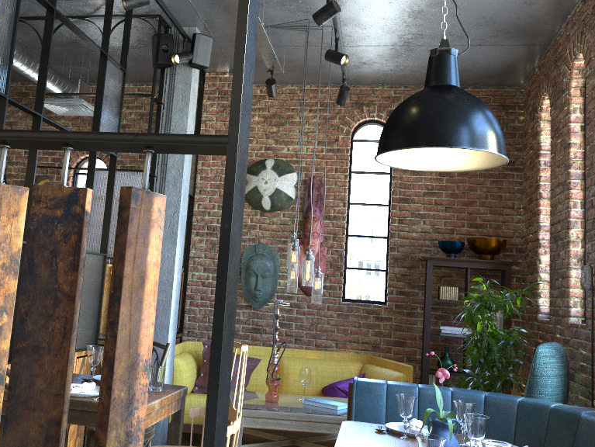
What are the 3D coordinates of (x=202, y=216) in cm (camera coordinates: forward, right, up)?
(641, -90, 7)

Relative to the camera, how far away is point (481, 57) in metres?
5.83

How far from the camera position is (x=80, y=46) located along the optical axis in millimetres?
5963

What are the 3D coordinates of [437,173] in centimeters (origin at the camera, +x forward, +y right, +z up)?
(654, 129, 47)

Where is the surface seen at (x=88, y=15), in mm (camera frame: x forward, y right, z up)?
(5206, -1655, 1652)

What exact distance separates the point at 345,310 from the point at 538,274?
1.72 m

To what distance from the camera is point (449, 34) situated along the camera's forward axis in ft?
17.5

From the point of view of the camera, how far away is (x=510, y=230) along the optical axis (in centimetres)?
643

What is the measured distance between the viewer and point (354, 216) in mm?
6719

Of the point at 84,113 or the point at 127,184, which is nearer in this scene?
the point at 127,184

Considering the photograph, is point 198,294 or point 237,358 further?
point 198,294

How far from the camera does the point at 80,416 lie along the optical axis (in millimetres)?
3064

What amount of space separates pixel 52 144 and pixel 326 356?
5862 millimetres

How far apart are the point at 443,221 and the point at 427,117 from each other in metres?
3.92

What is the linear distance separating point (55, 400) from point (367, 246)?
20.0ft

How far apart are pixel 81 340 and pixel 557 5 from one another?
12.6 feet

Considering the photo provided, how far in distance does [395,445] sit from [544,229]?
3200 millimetres

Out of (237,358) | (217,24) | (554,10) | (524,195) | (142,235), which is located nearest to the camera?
(142,235)

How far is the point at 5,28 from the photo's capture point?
3.06 m

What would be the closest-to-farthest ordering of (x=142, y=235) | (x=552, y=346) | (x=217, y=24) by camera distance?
(x=142, y=235), (x=552, y=346), (x=217, y=24)

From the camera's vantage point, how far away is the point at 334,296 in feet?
21.4

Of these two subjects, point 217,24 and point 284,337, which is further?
point 284,337

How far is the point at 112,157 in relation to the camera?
447cm
